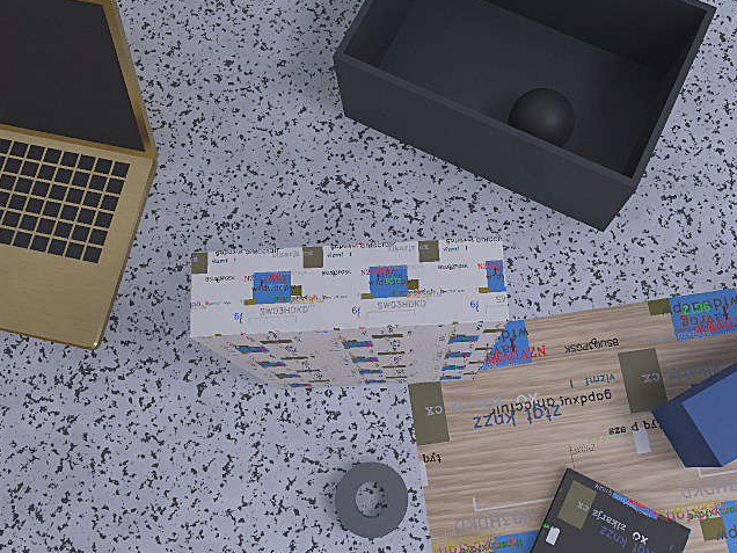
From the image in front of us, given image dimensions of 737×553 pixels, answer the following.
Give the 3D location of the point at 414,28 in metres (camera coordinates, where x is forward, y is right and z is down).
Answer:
(0.825, 0.051, -0.275)

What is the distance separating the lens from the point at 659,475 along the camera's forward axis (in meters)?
0.691

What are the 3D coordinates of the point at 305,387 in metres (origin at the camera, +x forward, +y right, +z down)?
(0.730, -0.062, 0.109)

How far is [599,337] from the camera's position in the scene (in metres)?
0.727

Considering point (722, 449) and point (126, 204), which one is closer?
point (722, 449)

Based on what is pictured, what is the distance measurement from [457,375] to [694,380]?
0.237 m

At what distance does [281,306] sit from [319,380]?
0.243m

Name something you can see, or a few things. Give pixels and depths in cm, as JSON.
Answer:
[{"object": "ball", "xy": [544, 116], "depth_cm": 71.8}, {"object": "box", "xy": [352, 311], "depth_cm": 44.7}]

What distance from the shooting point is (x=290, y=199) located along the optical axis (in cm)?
78.6

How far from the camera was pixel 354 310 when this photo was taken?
447 mm

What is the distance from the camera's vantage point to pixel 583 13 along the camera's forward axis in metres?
0.766

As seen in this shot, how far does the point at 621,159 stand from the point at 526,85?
0.130m

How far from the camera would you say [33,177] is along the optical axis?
79.7 centimetres

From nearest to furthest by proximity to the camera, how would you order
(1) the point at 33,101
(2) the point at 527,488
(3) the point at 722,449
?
1. (3) the point at 722,449
2. (2) the point at 527,488
3. (1) the point at 33,101

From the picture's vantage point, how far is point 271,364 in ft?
1.879

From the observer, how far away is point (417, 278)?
0.450 meters

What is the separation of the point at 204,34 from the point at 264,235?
25.1 cm
